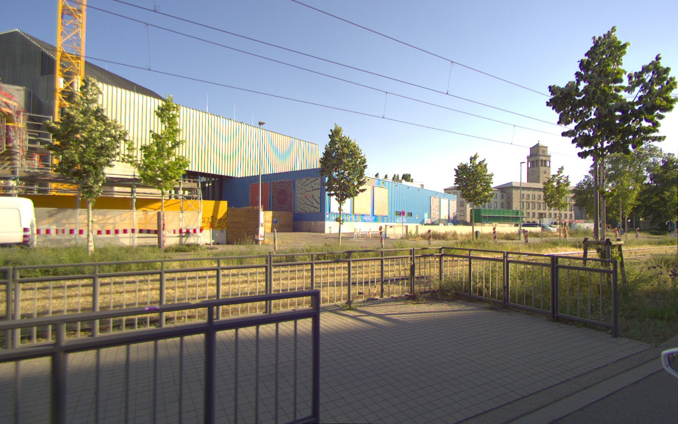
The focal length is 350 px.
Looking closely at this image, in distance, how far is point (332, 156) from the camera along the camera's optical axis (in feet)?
58.0

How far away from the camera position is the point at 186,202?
24051mm

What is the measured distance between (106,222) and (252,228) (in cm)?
899

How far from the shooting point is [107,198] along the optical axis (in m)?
21.5

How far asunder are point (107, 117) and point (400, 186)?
52.4 meters

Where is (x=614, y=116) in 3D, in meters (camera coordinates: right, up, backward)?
(5.70, 1.96, -7.26)

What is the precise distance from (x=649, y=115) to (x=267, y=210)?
39165mm

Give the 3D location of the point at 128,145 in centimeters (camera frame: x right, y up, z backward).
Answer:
(-1176, 368, -1913)

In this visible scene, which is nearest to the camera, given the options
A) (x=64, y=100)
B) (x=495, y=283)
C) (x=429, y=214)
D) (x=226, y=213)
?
(x=495, y=283)

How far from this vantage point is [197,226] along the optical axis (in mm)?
21907

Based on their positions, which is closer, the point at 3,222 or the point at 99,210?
the point at 3,222

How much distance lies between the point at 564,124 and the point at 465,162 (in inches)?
575

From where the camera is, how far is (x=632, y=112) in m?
6.91

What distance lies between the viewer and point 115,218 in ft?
71.5

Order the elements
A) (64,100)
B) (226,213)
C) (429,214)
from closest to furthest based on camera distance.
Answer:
(64,100)
(226,213)
(429,214)

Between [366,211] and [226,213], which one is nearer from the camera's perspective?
[226,213]

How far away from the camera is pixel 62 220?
2038 cm

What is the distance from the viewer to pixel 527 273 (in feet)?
22.1

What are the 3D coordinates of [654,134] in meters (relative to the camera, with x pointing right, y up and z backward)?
(6.37, 1.56, -7.08)

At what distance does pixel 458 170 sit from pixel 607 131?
15.3m

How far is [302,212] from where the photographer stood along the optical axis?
153 ft

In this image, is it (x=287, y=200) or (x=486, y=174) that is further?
(x=287, y=200)

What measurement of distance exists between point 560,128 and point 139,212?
2325 cm
